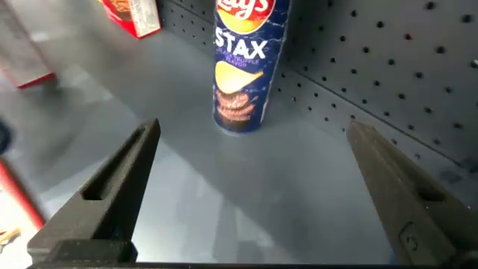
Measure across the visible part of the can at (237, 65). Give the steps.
True span: about 6.1 cm
Endpoints: (215, 65), (275, 67)
Span in pixels = sqrt((275 - 215)^2 + (67 - 65)^2) = 60 px
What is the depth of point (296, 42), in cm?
28.3
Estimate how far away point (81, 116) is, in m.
0.32
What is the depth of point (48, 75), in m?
0.35
